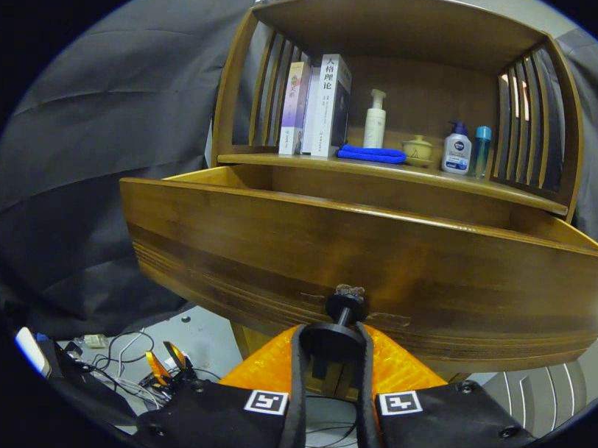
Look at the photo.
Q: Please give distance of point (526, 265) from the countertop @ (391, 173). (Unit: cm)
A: The actual distance between point (526, 265) and the countertop @ (391, 173) is close to 20.3 cm.
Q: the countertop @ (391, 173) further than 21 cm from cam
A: Yes.
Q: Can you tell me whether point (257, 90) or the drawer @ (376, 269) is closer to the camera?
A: Of the drawer @ (376, 269) and point (257, 90), the one nearer the lens is the drawer @ (376, 269).
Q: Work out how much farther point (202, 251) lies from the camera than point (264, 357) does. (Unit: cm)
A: The difference in camera distance, point (202, 251) minus point (264, 357), is 7.8 cm.
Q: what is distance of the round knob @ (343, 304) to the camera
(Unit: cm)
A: From the look of it, the round knob @ (343, 304) is 13.2 cm from the camera.
